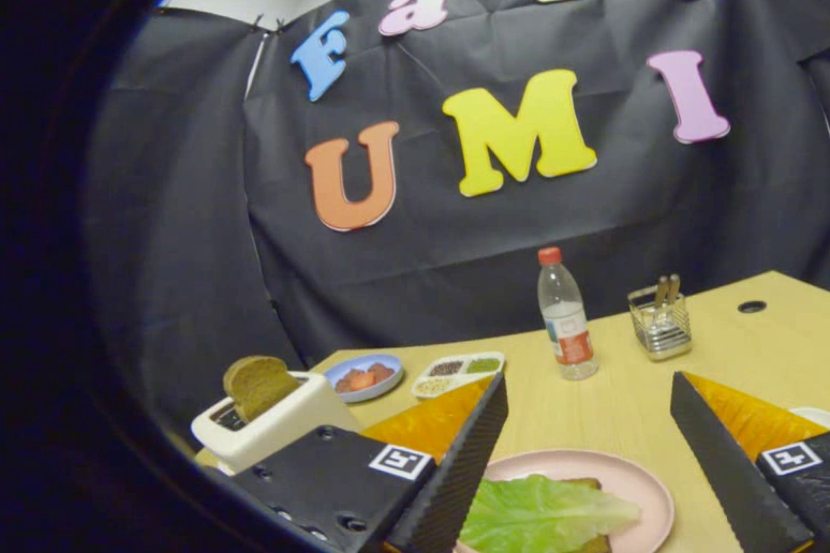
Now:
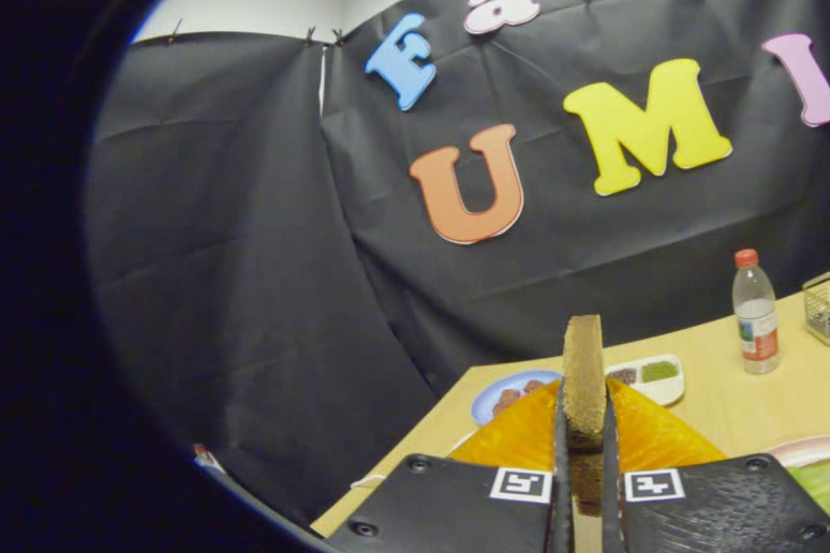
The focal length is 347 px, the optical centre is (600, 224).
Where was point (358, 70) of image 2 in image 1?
[285, 59]
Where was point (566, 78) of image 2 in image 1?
[451, 82]
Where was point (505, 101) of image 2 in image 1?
[396, 99]
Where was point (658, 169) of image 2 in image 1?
[521, 175]
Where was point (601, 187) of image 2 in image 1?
[465, 187]
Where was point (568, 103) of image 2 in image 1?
[447, 106]
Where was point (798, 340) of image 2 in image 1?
[624, 352]
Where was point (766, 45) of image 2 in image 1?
[651, 61]
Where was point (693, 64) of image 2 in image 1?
[570, 76]
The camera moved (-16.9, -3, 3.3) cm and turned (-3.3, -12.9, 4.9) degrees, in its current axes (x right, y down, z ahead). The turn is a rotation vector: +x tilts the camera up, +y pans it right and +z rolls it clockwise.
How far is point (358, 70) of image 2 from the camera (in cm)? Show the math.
In image 1: (285, 59)
Lens distortion: too large to triangulate
Depth: about 84.3 cm
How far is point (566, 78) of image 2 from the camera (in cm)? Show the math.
In image 1: (451, 82)
Lens distortion: too large to triangulate
Depth: about 82.1 cm
